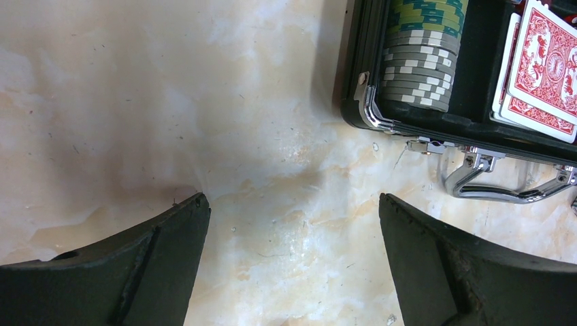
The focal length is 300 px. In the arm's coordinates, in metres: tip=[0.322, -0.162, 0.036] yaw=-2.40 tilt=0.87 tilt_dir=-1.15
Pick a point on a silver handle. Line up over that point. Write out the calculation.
Silver handle: pixel (480, 159)
Going straight down, the gripper lands at: (280, 194)
Gap right in the picture ≈ 0.121 m
Gap up in the picture ≈ 0.019 m
Picture right, in the arm's axes = (cos(yaw), sin(yaw)) = (cos(-2.40), sin(-2.40)) = (-0.737, -0.675)
Picture up, in the arm's axes = (-sin(yaw), cos(yaw)) = (0.675, -0.737)
Move = gap right × picture right + gap up × picture up = 0.121 × (-0.737, -0.675) + 0.019 × (0.675, -0.737) = (-0.076, -0.096) m
New position = tip + move = (0.322, -0.162) + (-0.076, -0.096) = (0.246, -0.258) m
Distance to move = √((-0.076)² + (-0.096)²) = 0.122 m
Lined up before the move (within 0.02 m)? 0.122 ≥ 0.02, so no
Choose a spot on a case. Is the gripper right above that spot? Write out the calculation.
Case: pixel (461, 128)
Going straight down, the gripper lands at: (280, 194)
Gap right in the picture ≈ 0.102 m
Gap up in the picture ≈ 0.038 m
Picture right, in the arm's axes = (cos(yaw), sin(yaw)) = (cos(-2.40), sin(-2.40)) = (-0.737, -0.675)
Picture up, in the arm's axes = (-sin(yaw), cos(yaw)) = (0.675, -0.737)
Move = gap right × picture right + gap up × picture up = 0.102 × (-0.737, -0.675) + 0.038 × (0.675, -0.737) = (-0.050, -0.097) m
New position = tip + move = (0.322, -0.162) + (-0.050, -0.097) = (0.272, -0.259) m
Distance to move = √((-0.050)² + (-0.097)²) = 0.109 m
Lined up (within 0.02 m)? 0.109 ≥ 0.02, so no
